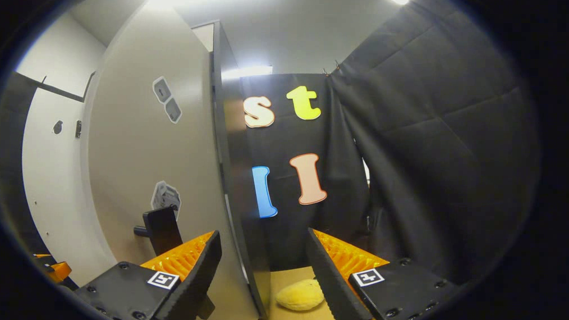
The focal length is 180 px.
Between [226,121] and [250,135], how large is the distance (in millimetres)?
656

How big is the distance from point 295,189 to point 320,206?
185mm

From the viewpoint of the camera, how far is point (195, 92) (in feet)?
0.791

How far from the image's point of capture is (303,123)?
41.39 inches

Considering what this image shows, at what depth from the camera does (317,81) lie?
3.758ft

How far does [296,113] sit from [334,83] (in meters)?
0.397

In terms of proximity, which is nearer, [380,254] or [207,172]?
[207,172]

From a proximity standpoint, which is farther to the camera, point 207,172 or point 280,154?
point 280,154

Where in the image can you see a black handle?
(161,228)

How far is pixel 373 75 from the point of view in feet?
2.418

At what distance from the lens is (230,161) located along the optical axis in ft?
0.997

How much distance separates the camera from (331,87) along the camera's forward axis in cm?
113.3

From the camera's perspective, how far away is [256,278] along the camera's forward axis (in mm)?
313

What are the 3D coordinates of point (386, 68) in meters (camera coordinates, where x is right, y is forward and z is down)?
(0.499, 0.633, -0.475)

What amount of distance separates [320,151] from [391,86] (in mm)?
571

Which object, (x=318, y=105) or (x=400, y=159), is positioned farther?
(x=318, y=105)

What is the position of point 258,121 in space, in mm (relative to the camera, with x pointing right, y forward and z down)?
(-143, 989, -249)

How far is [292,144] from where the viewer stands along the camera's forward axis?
3.324ft
